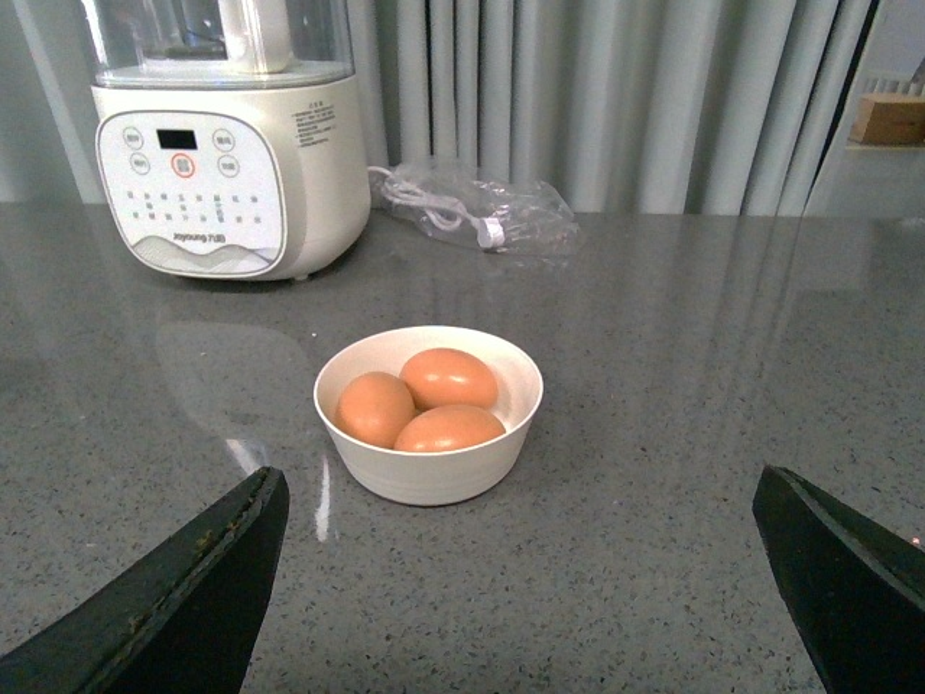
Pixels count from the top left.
**Question:** What is the depth gap between the gripper fingertips and the round white bowl near (429,453), along the approach direction only in cm?
**Answer:** Around 12.3 cm

**Question:** Check: the round white bowl near (429,453) lies to the left of the end effector? Reply YES or NO.
**Answer:** YES

